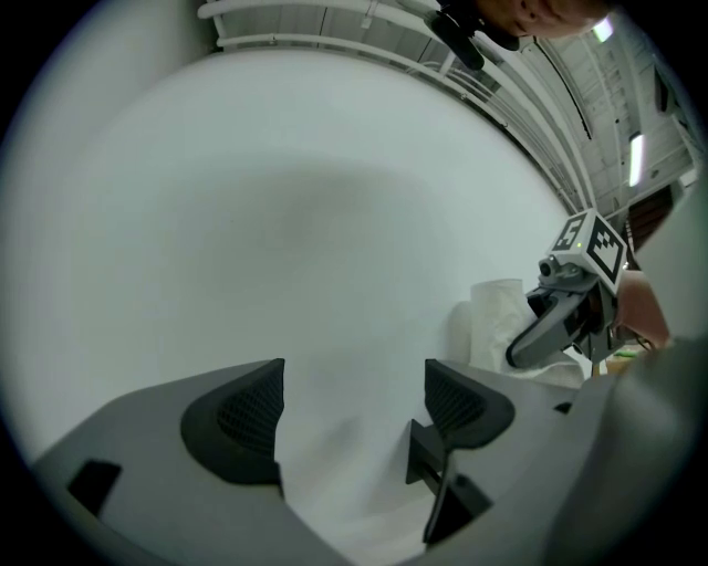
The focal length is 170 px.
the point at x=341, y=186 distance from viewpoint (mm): 179
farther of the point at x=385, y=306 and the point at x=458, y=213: point at x=458, y=213
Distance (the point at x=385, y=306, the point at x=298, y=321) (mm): 80
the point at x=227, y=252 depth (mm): 129
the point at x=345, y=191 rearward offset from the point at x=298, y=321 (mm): 46
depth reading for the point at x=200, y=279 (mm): 116
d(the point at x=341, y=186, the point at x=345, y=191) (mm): 9
